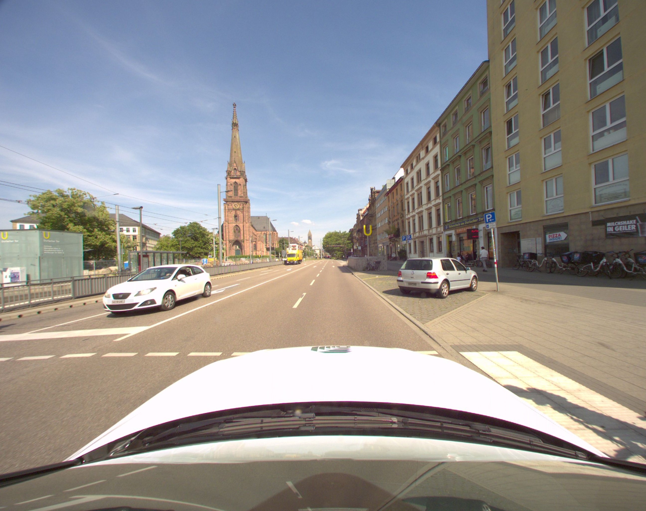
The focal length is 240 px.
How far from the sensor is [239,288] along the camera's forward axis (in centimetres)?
1242

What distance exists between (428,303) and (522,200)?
1516 centimetres

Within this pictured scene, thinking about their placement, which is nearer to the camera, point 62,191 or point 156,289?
point 156,289

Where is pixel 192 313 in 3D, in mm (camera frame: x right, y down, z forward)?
(-3735, 1609, 6667)

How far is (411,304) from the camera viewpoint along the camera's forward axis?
727cm

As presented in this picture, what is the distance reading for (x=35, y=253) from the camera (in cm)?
1790

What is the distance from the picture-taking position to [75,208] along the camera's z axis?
5867 cm

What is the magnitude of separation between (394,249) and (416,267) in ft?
144

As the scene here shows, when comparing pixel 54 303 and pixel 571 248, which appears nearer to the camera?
pixel 54 303

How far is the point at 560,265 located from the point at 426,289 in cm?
1134

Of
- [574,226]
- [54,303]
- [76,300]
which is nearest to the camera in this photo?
[54,303]

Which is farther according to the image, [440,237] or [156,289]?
[440,237]

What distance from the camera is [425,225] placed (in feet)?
112

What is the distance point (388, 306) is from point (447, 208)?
25.4 m

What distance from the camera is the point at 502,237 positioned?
19334 millimetres

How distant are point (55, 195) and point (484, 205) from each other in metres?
88.6

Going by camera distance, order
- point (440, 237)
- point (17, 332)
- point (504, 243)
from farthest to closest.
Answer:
1. point (440, 237)
2. point (504, 243)
3. point (17, 332)

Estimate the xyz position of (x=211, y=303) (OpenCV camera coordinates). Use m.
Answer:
(-3.91, 1.63, 8.13)

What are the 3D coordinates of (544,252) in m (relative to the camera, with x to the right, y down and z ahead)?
(13.09, -0.06, 14.56)

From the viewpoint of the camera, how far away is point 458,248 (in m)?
26.0

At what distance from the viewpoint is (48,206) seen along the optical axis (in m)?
54.9

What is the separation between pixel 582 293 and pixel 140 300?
45.4 feet

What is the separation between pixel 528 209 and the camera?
16.5 meters
